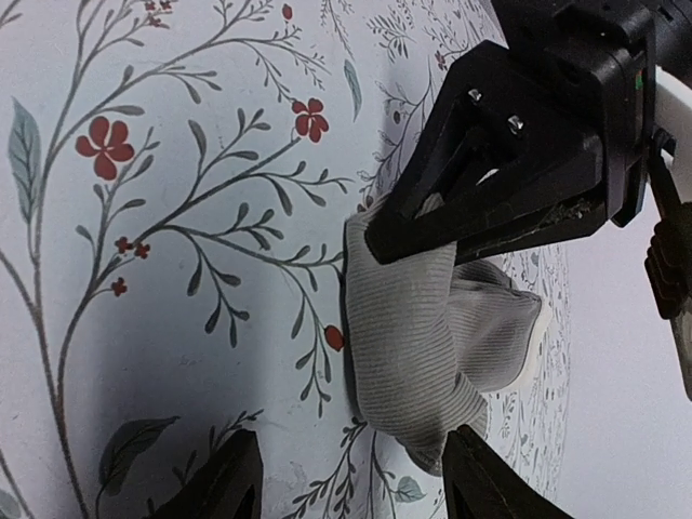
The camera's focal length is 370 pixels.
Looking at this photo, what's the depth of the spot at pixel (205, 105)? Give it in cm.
10.0cm.
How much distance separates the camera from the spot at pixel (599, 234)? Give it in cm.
51.7cm.
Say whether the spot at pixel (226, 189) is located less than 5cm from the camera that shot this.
Nope.
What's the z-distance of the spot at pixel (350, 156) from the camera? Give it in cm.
14.8cm.
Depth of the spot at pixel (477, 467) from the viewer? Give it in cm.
7.0cm.
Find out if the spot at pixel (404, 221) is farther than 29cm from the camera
Nope.
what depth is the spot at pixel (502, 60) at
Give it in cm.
10.5cm.
